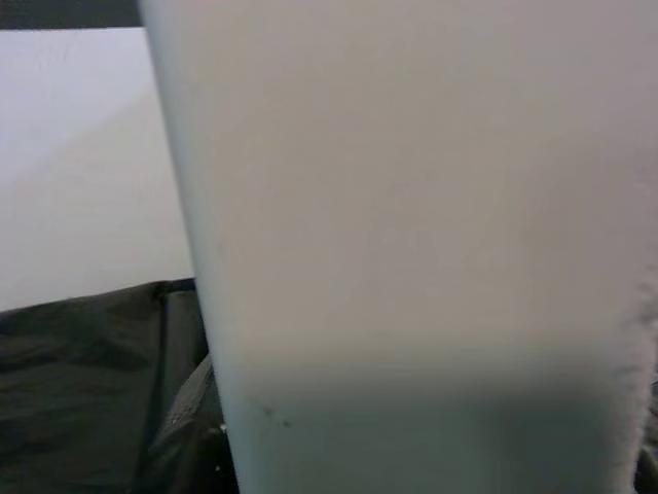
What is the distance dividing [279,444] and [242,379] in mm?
12

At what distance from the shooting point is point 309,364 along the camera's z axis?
0.059m

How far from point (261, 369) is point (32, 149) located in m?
0.563

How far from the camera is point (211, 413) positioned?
6.4 cm

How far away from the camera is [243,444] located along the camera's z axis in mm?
62

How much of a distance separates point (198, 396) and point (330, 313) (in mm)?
28

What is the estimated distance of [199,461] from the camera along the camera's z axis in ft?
0.196

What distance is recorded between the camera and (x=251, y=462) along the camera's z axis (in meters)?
0.063

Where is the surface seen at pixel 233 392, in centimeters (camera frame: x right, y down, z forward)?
(-1.4, 2.1, 6.0)

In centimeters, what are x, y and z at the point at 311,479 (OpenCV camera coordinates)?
(-0.3, 3.5, 6.2)

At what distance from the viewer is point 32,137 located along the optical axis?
1.589ft

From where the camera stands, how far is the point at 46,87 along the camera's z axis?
0.475 m

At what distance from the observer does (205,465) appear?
0.060 metres

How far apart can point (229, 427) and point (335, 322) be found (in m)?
0.023

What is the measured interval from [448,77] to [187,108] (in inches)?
1.29

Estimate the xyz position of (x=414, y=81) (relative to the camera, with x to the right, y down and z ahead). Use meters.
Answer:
(0.010, -0.020, 0.051)

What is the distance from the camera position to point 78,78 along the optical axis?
482mm

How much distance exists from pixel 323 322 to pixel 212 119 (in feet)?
0.100
